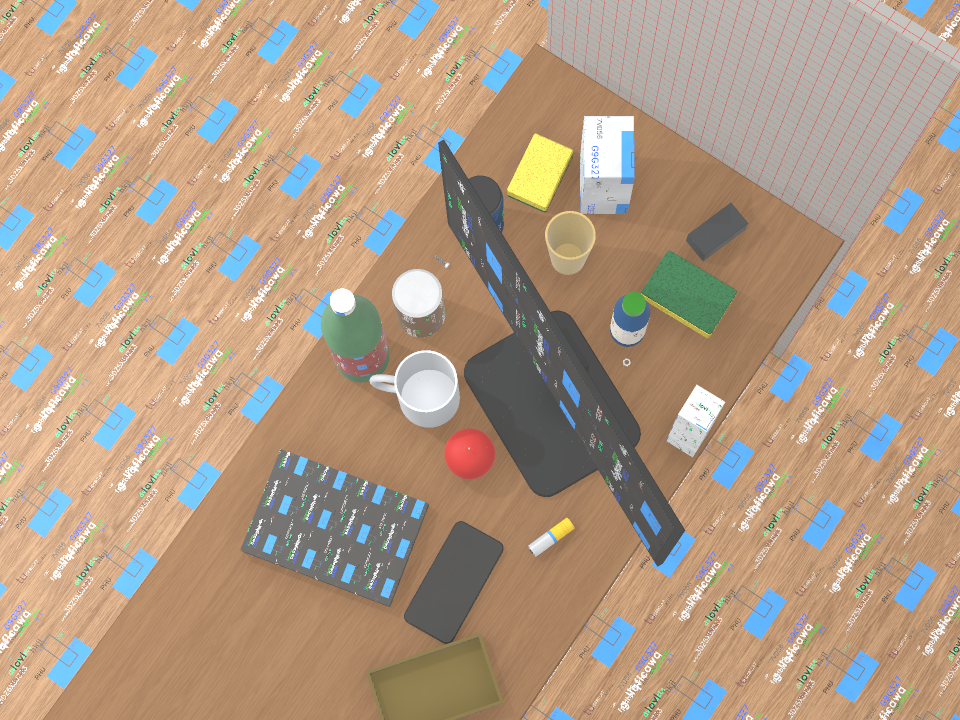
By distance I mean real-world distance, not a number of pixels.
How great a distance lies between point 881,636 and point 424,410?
126.8cm

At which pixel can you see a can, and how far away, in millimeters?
(419,303), 2450 millimeters

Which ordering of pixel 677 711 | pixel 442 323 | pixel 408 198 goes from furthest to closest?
pixel 408 198 > pixel 677 711 > pixel 442 323

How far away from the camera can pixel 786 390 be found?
3.431m

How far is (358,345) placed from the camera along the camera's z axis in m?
2.363

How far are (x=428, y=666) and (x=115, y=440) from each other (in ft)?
3.835

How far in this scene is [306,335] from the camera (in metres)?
3.471

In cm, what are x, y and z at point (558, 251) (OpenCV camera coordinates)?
(10.8, -15.0, 258.5)

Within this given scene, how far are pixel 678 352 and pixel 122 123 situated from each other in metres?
1.460

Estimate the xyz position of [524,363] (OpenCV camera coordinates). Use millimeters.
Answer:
(61, 5, 2545)

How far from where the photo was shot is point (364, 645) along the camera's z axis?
2475 mm

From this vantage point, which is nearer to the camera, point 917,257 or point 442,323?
point 442,323

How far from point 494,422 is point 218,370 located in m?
1.061

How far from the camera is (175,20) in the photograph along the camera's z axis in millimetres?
3613

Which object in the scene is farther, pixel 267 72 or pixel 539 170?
pixel 267 72

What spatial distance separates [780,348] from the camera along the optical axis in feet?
11.151

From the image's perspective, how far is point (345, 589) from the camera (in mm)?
2471

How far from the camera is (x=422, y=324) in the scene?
249.0 centimetres
